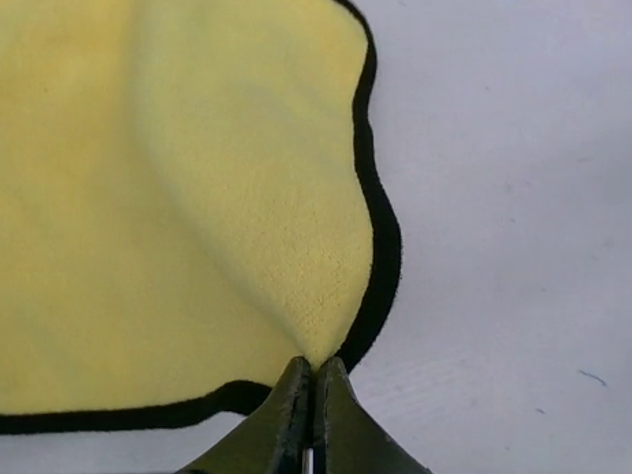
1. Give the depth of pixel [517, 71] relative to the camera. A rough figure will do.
approximately 35cm
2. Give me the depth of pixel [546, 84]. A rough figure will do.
approximately 35cm
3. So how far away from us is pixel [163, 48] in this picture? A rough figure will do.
approximately 28cm
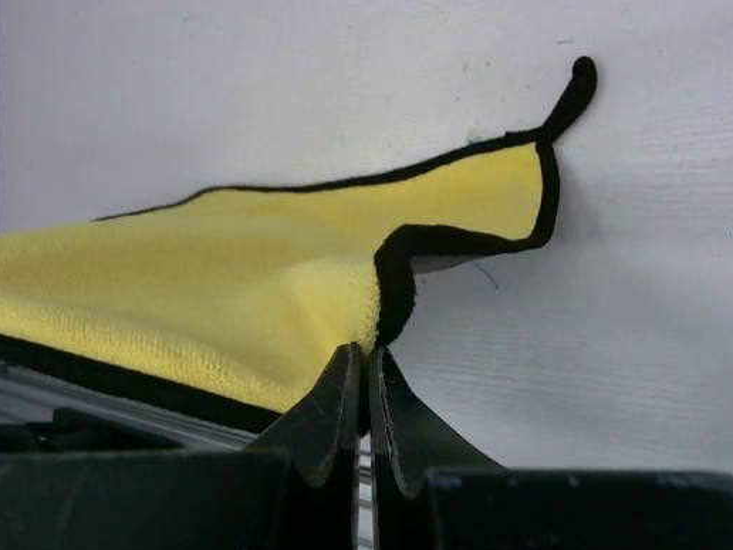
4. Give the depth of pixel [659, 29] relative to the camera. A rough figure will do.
approximately 30cm
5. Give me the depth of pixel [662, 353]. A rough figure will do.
approximately 30cm
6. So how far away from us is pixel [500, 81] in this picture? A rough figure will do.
approximately 35cm
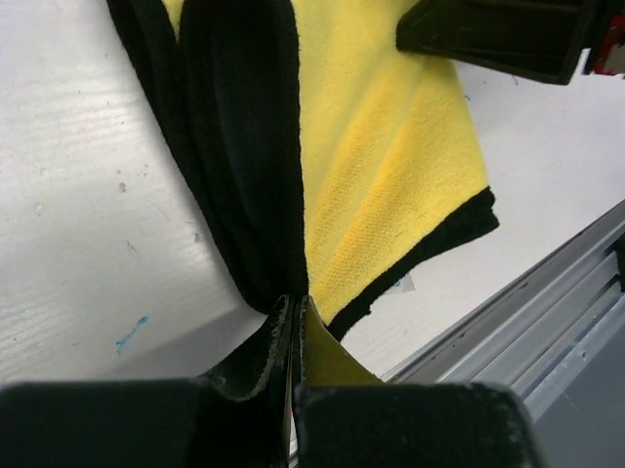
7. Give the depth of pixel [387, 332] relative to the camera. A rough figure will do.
approximately 21cm
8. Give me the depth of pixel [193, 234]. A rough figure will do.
approximately 15cm
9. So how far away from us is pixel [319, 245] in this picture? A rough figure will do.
approximately 17cm
